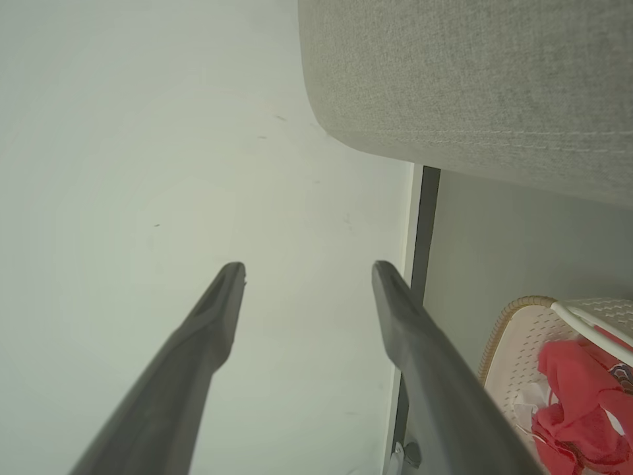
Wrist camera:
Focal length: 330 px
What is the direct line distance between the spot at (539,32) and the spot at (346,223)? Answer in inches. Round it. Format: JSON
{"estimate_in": 23}
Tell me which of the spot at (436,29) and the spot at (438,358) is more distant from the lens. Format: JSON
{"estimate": "spot at (436,29)"}
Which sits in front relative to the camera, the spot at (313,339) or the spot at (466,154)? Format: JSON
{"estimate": "spot at (466,154)"}
